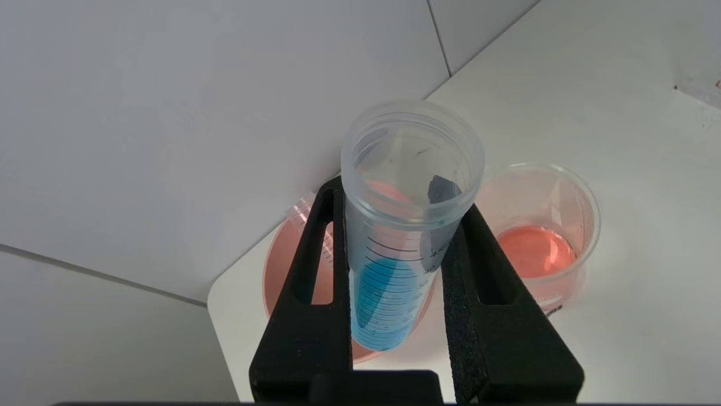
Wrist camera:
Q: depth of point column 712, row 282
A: 26.3 centimeters.
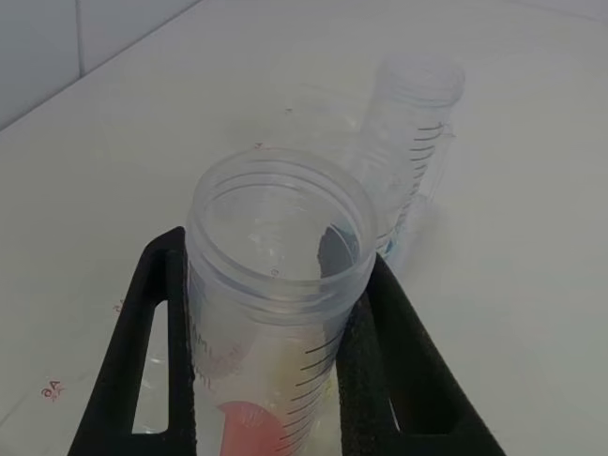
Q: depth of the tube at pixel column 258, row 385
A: 11.3 centimeters.
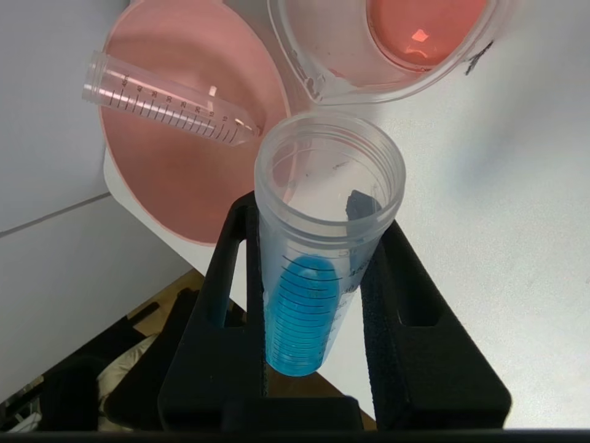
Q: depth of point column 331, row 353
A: 35.2 centimeters.
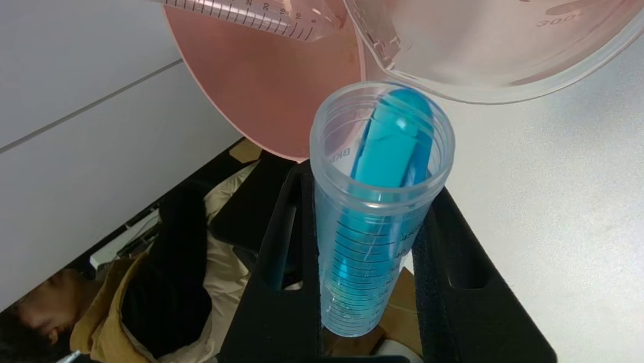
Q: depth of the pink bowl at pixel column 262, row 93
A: 26.8 centimeters.
